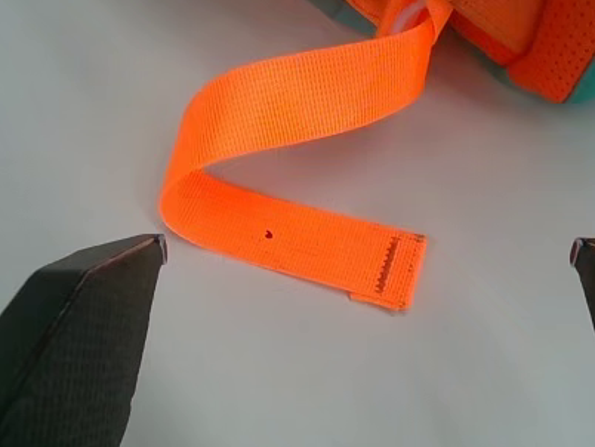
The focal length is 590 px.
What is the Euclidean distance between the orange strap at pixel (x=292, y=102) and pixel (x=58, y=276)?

9.9cm

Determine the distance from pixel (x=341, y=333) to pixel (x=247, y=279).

Close to 3.5cm.

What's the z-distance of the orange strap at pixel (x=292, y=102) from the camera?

It's 16.0cm away.

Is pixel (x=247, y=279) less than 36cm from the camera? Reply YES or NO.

YES

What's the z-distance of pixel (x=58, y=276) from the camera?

Looks like 7.4cm.

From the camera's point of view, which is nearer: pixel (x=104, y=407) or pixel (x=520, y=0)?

That would be pixel (x=104, y=407).

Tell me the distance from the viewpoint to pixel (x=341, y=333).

It's roughly 17.8cm from the lens.

